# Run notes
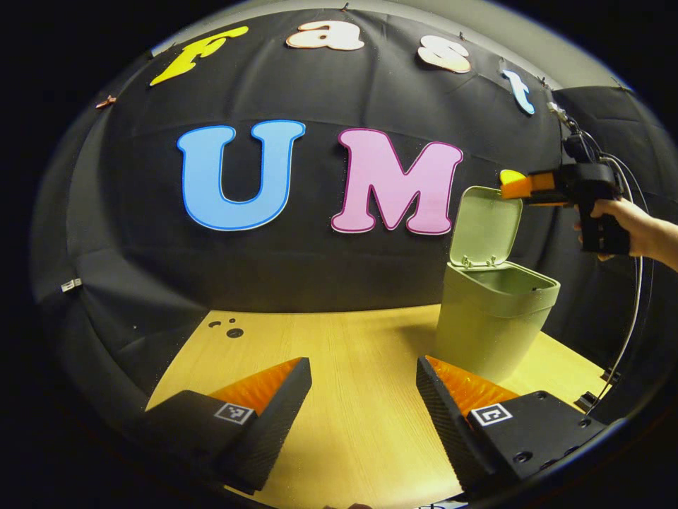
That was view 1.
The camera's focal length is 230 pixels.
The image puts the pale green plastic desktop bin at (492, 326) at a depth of 30cm.
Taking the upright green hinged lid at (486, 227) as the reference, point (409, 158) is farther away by 10cm.
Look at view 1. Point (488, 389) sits 8cm from the camera.
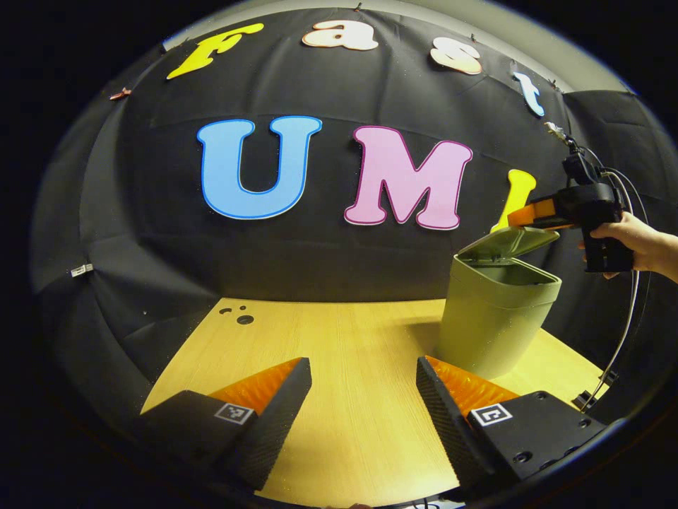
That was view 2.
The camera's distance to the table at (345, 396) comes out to 37cm.
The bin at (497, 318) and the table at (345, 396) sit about 33cm from each other.
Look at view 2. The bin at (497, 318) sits 31cm from the camera.
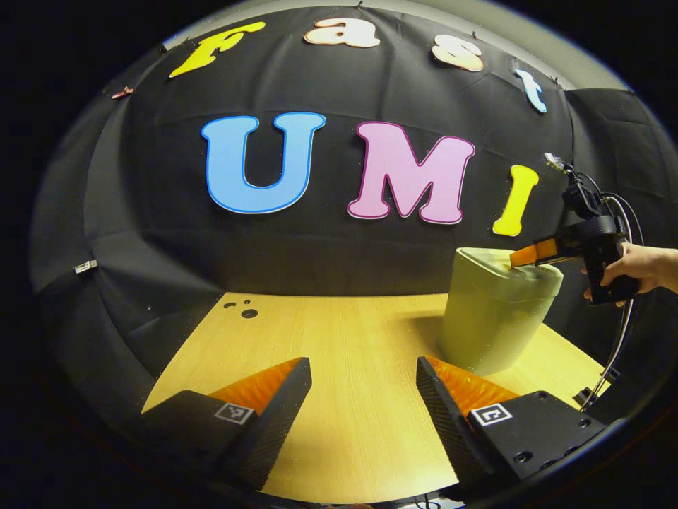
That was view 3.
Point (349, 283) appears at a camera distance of 72cm.
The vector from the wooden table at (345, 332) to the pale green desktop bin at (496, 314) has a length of 39cm.
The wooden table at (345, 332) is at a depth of 58cm.
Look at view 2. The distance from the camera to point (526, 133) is 48cm.
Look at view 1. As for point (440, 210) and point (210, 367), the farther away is point (440, 210).
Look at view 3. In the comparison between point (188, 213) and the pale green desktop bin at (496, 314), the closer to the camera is the pale green desktop bin at (496, 314).
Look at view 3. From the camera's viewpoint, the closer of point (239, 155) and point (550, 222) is point (239, 155).
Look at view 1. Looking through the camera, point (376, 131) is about 49cm away.
